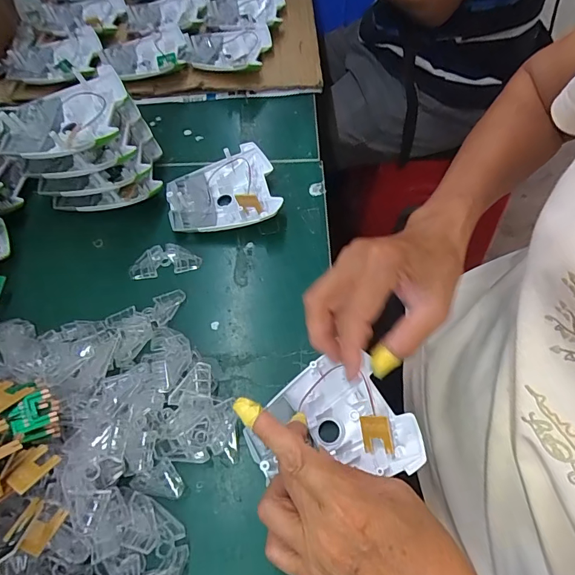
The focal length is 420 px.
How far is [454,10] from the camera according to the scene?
1.911ft

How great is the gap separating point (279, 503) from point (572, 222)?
0.795 ft

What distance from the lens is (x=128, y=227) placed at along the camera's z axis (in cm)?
42.0

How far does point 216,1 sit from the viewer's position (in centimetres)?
61.2

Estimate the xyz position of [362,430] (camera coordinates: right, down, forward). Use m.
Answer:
(0.054, 0.101, 0.298)

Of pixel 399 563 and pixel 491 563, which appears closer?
pixel 399 563

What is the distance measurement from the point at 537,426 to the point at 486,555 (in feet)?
0.423

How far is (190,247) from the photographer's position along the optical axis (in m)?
0.409

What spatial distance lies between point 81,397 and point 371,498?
0.216 metres

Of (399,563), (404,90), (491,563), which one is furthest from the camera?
(404,90)

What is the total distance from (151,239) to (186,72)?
0.840ft

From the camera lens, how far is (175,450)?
300mm

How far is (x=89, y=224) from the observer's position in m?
0.428

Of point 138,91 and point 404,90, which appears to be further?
point 404,90

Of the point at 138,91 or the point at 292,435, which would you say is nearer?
the point at 292,435

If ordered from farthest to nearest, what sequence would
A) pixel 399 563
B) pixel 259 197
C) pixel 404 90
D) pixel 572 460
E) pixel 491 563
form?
pixel 404 90
pixel 259 197
pixel 491 563
pixel 572 460
pixel 399 563

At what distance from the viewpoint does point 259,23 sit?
0.567 metres

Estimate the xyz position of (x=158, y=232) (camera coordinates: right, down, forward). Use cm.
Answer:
(-12.7, -5.5, 41.2)

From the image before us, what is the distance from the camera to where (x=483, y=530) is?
33.6 cm

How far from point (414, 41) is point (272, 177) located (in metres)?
0.392

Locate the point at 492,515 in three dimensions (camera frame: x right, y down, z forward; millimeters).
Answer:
(162, 180, 330)

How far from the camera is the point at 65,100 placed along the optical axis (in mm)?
402

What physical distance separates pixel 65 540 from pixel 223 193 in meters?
0.315
